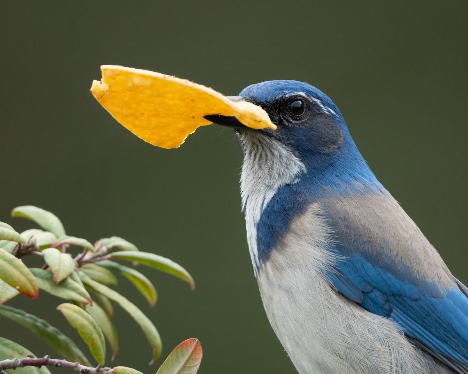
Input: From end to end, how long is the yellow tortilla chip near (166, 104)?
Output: 6.1cm.
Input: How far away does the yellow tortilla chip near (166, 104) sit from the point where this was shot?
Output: 29.1cm.
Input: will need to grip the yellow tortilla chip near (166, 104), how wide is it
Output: 2.3cm.
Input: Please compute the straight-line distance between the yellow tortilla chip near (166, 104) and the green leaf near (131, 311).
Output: 7.1cm.
